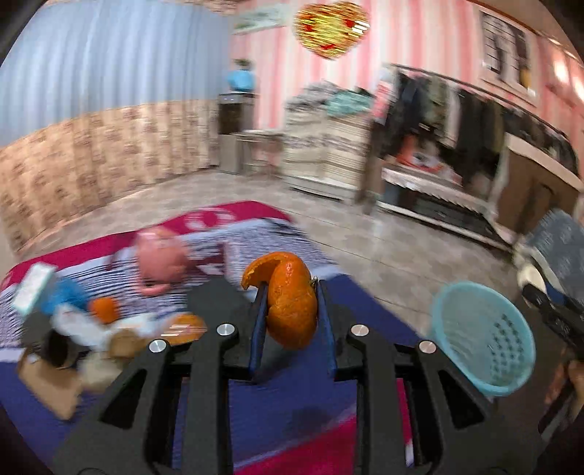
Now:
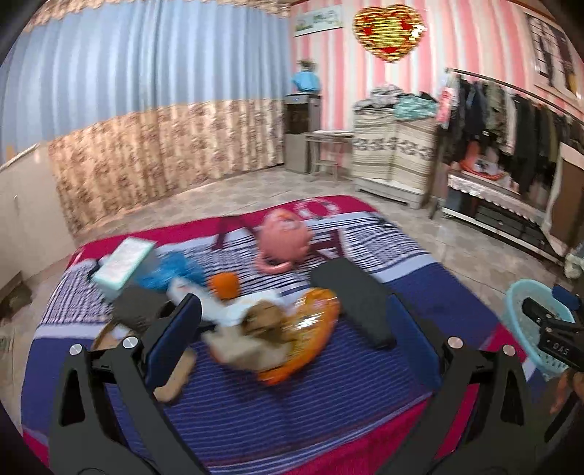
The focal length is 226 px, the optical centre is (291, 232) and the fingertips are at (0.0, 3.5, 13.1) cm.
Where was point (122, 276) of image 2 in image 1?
[29, 301]
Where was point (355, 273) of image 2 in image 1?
[229, 294]
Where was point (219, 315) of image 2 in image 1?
[96, 340]
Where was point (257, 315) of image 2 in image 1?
[113, 344]
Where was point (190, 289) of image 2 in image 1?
[73, 315]
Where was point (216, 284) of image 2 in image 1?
[97, 309]
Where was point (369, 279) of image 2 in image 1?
[241, 300]
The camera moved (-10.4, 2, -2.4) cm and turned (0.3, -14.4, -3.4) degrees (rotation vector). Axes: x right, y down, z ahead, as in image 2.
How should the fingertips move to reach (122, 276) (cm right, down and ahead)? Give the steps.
In image 1: (29, 301)
Lens distortion: too large to triangulate
Estimated depth ≈ 24.8 cm
Right of the camera ≈ -23.9 cm
Down from the camera ≈ 6.1 cm
From the fingertips = (right, down, depth) - fingertips = (-23.9, 6.1, 24.8) - (0.0, 3.5, 13.1) = (-23.9, 2.6, 11.7) cm
Between the fingers? no
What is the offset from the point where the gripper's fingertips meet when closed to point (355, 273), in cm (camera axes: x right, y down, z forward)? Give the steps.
In image 1: (229, 294)
Lens distortion: too large to triangulate
Estimated depth ≈ 31.0 cm
Right of the camera ≈ 9.1 cm
Down from the camera ≈ 5.9 cm
From the fingertips = (right, down, depth) - fingertips = (9.1, 5.9, 31.0) - (0.0, 3.5, 13.1) = (9.1, 2.4, 17.9) cm
Between the fingers? no
